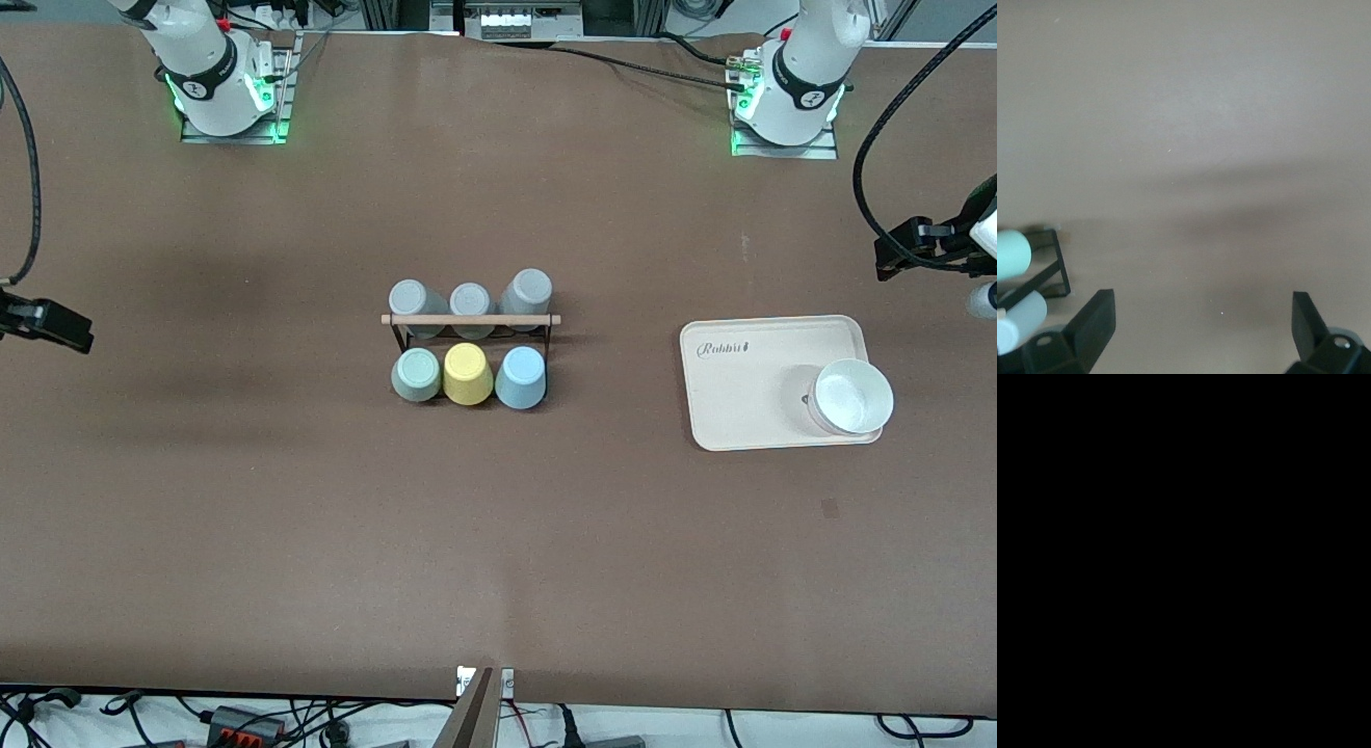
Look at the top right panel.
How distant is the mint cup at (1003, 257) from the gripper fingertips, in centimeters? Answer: 41.5
